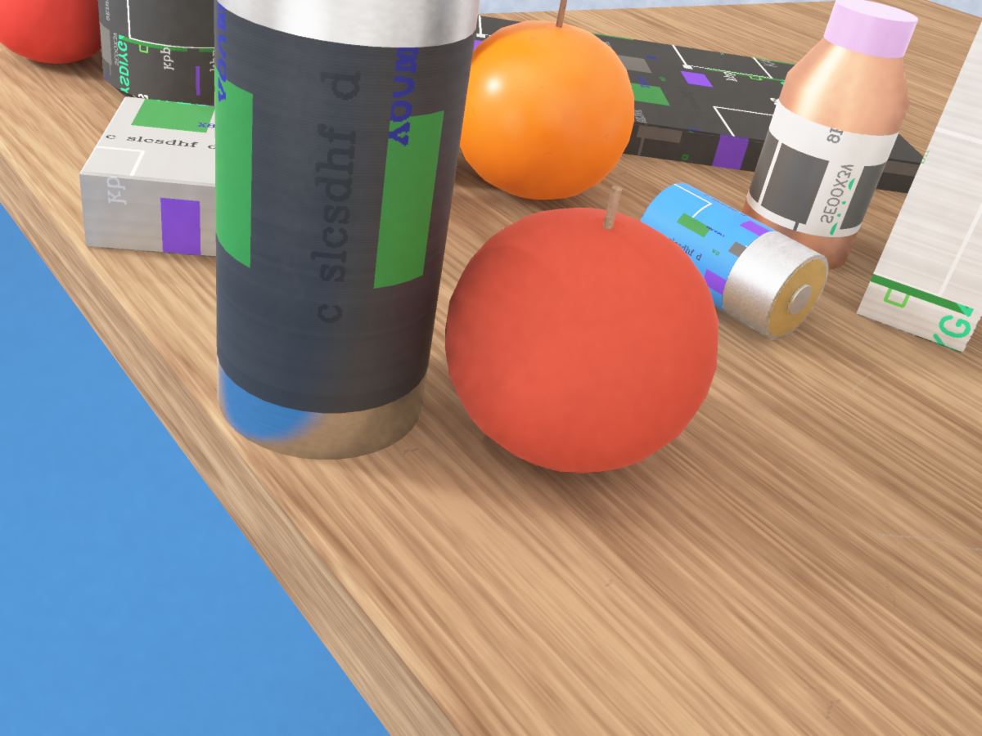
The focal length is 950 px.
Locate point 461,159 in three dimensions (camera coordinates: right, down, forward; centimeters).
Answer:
(-1.3, -9.3, 42.3)

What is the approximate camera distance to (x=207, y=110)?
35.3cm

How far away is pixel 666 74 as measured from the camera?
1.739ft

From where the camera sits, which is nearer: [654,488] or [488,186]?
[654,488]

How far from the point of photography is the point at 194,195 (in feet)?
1.00

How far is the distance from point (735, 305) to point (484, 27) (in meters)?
0.30

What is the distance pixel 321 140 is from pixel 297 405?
6.8cm

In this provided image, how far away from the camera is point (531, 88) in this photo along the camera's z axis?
0.35m

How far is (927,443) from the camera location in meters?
0.29

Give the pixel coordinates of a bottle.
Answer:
[834,130]

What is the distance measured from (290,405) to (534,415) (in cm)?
6.0

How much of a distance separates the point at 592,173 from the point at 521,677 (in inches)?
9.03

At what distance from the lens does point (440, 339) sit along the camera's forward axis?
11.68 inches

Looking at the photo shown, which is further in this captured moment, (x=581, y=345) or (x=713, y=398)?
(x=713, y=398)

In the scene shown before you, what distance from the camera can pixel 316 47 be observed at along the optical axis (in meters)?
0.18

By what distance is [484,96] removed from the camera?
1.180 ft

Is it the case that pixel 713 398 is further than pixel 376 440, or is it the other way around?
pixel 713 398

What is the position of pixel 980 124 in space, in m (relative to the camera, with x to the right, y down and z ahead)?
(0.159, -0.079, 0.308)
